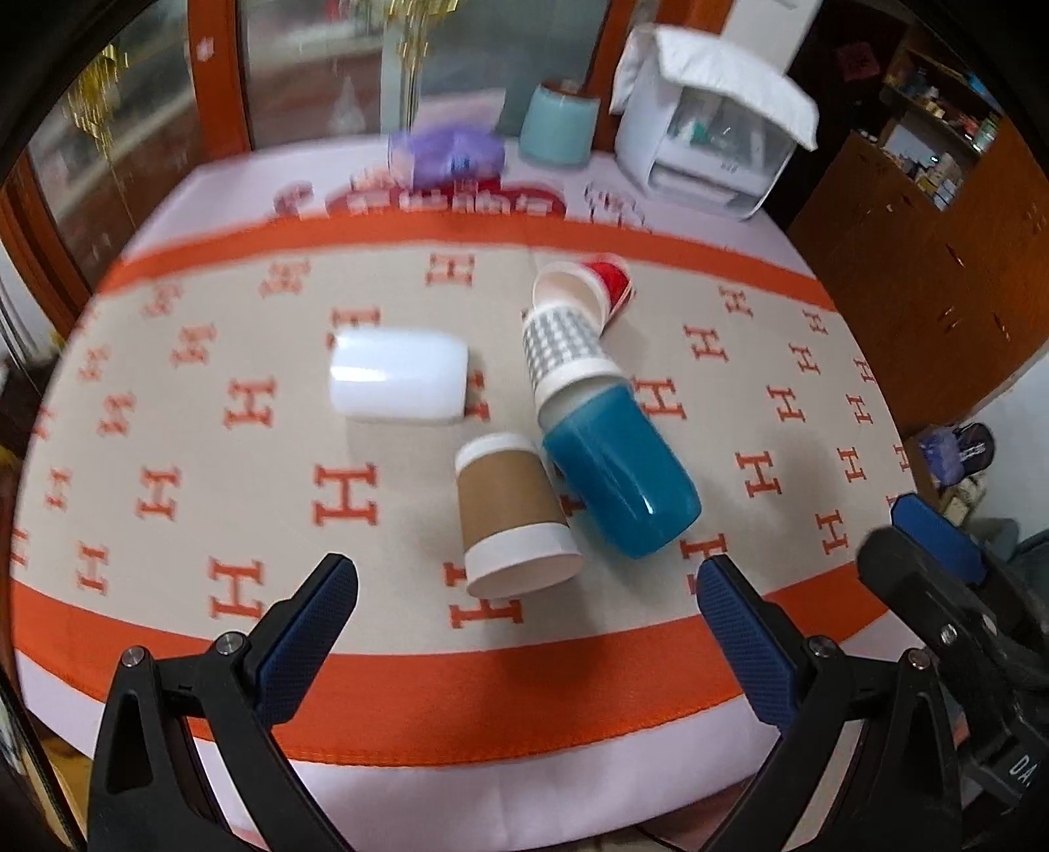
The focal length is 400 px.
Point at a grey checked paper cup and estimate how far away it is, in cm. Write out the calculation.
Pixel: (562, 347)
Opposite edges: (527, 362), (597, 335)
Apparent size = sqrt((597 - 527)^2 + (362 - 335)^2) = 75 px
Actual size: about 5.5 cm
Depth = focal length * actual size / apparent size = 400 * 5.5 / 75 = 29.3 cm
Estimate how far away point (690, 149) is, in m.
0.43
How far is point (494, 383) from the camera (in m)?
0.32
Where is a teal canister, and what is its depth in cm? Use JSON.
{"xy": [558, 125], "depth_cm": 44.8}
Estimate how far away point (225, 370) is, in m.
0.28
